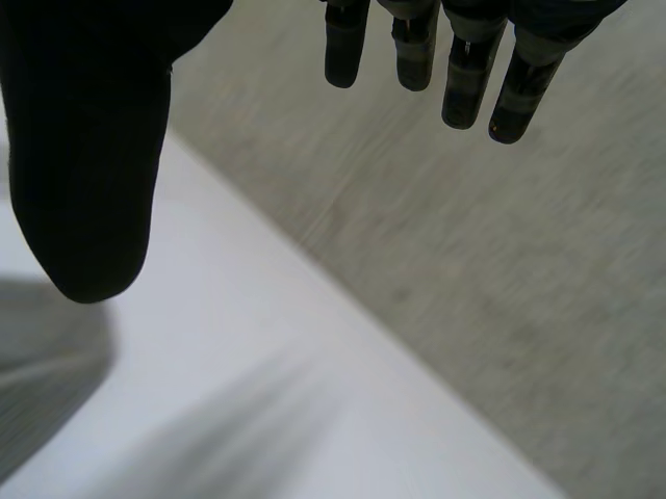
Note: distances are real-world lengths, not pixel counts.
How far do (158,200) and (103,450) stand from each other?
389mm

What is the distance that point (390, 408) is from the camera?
564mm

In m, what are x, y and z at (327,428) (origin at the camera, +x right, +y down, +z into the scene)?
(-0.002, 0.208, 0.465)

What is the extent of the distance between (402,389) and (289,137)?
19.26 inches

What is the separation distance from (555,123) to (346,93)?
341mm

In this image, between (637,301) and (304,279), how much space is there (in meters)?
0.500

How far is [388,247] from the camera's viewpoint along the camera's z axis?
0.724 metres

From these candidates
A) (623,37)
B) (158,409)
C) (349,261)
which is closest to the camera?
(158,409)

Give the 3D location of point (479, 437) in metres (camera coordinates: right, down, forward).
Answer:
(0.234, 0.298, 0.635)

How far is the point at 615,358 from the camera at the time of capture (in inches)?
23.61

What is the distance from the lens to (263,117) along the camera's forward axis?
0.800 m

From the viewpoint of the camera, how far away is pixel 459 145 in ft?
2.156

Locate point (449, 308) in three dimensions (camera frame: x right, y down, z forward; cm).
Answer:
(20.2, 10.5, 69.2)

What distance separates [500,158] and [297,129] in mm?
363

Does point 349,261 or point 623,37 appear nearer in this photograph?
point 623,37

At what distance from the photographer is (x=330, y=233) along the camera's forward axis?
76.8 cm

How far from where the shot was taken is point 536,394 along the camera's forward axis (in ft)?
2.131

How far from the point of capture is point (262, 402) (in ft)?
1.436

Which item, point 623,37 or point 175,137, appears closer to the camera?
point 623,37

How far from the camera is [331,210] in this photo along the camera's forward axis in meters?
0.762

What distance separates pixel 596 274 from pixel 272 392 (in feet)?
1.621

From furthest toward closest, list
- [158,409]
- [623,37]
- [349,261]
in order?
1. [349,261]
2. [623,37]
3. [158,409]

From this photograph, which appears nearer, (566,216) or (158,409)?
(158,409)
